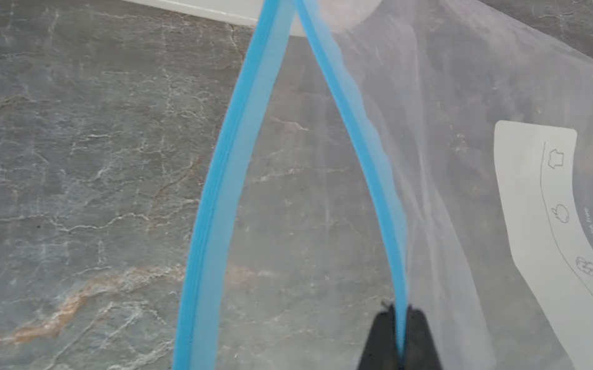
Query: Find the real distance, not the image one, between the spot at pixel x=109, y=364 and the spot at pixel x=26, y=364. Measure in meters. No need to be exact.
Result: 0.04 m.
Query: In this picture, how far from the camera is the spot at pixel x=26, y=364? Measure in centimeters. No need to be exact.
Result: 26 cm.
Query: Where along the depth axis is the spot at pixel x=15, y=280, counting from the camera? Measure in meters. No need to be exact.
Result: 0.26 m.
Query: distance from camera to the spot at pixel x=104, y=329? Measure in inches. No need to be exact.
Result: 10 in.
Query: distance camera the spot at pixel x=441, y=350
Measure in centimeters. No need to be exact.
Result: 25 cm.
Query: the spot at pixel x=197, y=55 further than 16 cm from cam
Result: Yes.
